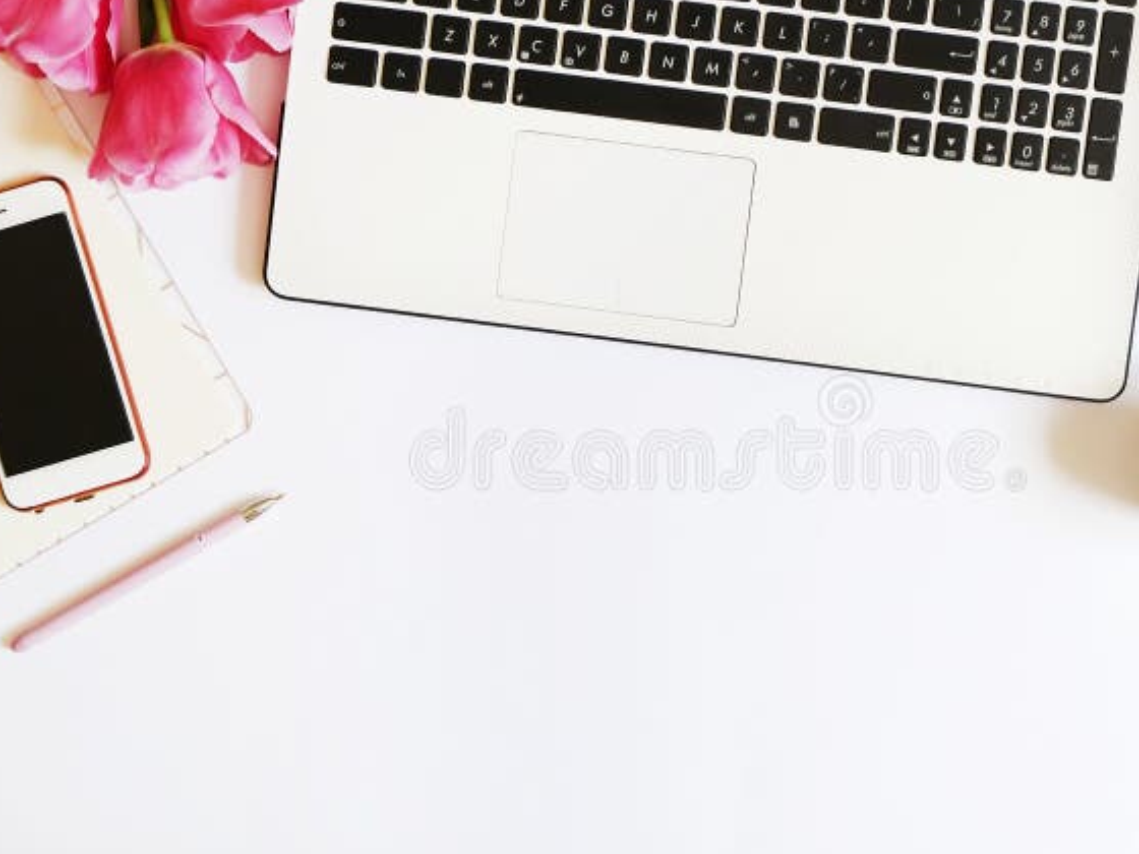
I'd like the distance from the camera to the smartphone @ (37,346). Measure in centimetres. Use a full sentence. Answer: The range from the camera to the smartphone @ (37,346) is 75.9 cm.
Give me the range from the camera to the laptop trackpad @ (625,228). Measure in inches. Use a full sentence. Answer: The laptop trackpad @ (625,228) has a depth from the camera of 29.3 in.
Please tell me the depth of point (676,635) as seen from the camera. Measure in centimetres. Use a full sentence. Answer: Looking through the camera, point (676,635) is about 77.6 cm away.
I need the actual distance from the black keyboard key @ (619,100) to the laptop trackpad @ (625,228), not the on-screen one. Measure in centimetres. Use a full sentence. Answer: The laptop trackpad @ (625,228) lies at a distance from the black keyboard key @ (619,100) of about 5.5 cm.
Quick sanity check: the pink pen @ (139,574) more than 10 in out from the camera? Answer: yes
